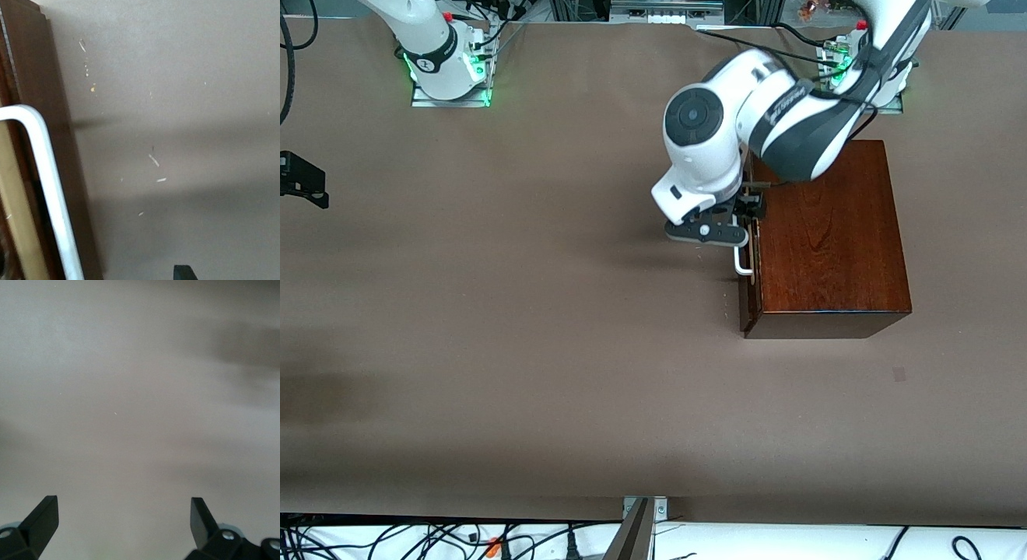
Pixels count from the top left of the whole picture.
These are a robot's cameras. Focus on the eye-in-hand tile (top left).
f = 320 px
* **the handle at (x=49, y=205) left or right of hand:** left
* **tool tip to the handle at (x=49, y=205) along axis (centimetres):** 4.5
